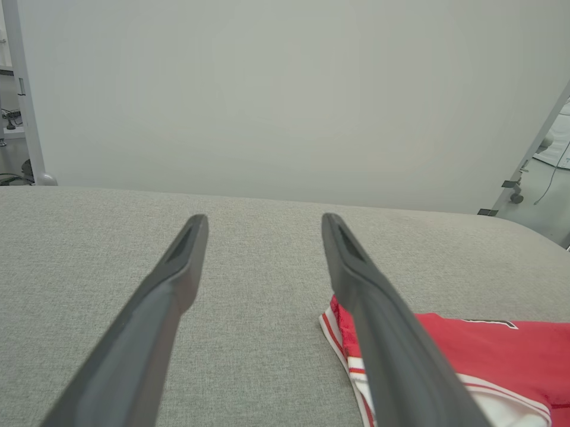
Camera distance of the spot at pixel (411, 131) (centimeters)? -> The spot at pixel (411, 131) sits about 70.2 cm away.
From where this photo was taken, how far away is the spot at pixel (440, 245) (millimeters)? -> That's 463 mm.
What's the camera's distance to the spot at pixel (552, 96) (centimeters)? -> That's 70.9 cm.
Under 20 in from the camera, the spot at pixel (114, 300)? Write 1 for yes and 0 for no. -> 1
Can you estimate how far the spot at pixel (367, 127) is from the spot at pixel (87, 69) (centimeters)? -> 60.4 cm
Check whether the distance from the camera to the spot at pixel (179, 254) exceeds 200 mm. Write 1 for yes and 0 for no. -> 0
